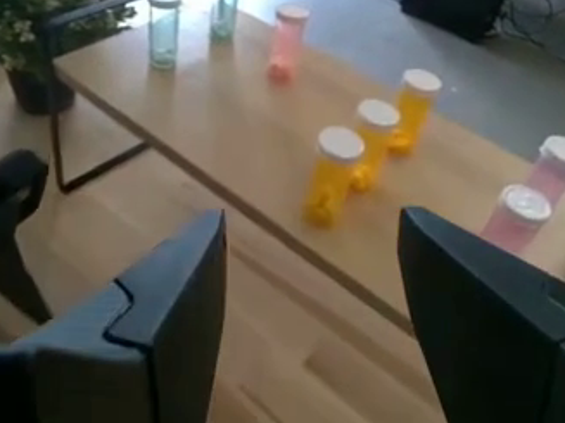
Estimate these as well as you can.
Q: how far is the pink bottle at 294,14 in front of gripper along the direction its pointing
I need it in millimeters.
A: 345
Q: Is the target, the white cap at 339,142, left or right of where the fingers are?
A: right
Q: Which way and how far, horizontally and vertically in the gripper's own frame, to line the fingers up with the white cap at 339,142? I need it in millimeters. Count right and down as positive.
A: 30, 60
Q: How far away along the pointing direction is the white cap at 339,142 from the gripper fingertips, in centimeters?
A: 20.2
